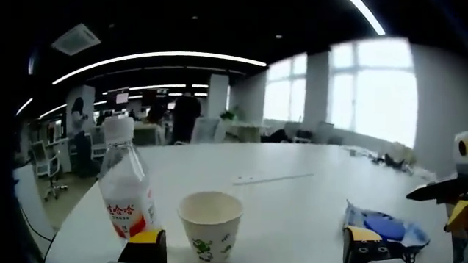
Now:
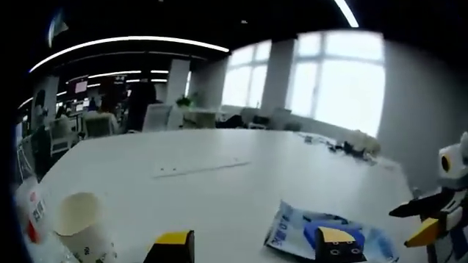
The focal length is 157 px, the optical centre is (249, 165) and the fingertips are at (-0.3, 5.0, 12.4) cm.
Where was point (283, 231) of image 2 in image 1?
[352, 221]
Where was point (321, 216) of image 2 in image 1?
[374, 213]
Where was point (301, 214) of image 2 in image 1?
[360, 211]
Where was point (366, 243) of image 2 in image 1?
[405, 233]
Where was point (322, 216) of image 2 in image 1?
[374, 213]
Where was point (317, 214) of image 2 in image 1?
[371, 212]
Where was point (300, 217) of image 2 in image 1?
[360, 213]
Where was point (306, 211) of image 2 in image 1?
[364, 210]
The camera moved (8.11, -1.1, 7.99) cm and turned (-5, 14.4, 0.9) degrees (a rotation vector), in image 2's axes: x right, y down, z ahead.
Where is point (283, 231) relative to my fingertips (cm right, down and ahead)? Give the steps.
Same point in image 1: (352, 221)
Lens distortion: too large to triangulate
Estimated depth ≈ 20.1 cm
Right of the camera ≈ 4.7 cm
Down from the camera ≈ 9.2 cm
From the fingertips = (right, down, depth) − fingertips = (4.7, 9.2, 20.1) − (-0.3, 5.0, 12.4) = (5.0, 4.2, 7.7) cm
If I closed now, would that point be between the fingertips? no
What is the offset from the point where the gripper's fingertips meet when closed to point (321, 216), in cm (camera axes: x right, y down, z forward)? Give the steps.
Same point in image 1: (374, 213)
Lens distortion: too large to triangulate
Estimated depth ≈ 24.9 cm
Right of the camera ≈ 12.8 cm
Down from the camera ≈ 9.2 cm
From the fingertips = (right, down, depth) − fingertips = (12.8, 9.2, 24.9) − (-0.3, 5.0, 12.4) = (13.1, 4.2, 12.5) cm
If I closed now, would that point be between the fingertips? no
